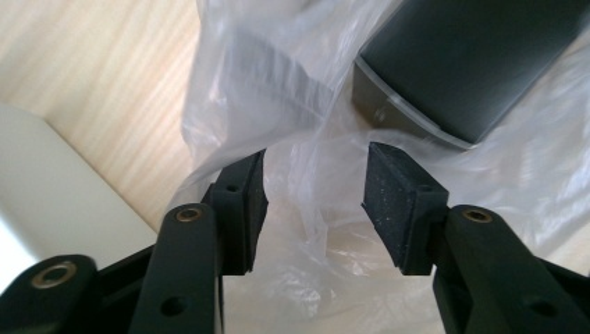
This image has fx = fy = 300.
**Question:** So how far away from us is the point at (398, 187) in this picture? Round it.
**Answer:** Approximately 8 cm.

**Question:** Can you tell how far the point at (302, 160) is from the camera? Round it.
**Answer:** Approximately 15 cm.

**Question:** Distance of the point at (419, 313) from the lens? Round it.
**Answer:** Approximately 14 cm.

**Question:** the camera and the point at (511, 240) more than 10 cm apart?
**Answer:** No.

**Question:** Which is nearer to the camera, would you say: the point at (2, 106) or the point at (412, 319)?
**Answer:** The point at (412, 319).

